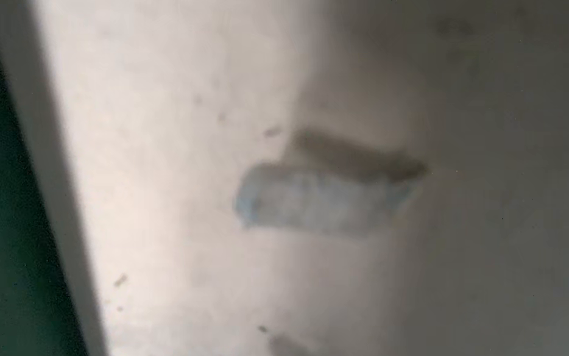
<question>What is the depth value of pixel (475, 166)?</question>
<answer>4.5 centimetres</answer>
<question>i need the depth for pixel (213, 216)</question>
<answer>4.9 centimetres</answer>
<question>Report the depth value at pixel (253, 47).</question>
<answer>4.1 centimetres</answer>
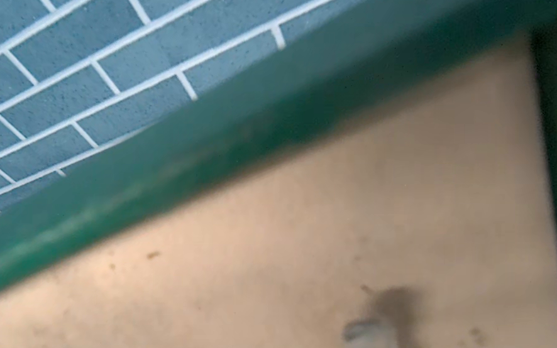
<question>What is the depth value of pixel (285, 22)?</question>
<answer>37.1 centimetres</answer>
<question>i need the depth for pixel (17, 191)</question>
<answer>47.5 centimetres</answer>
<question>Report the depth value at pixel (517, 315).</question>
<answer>6.5 centimetres</answer>
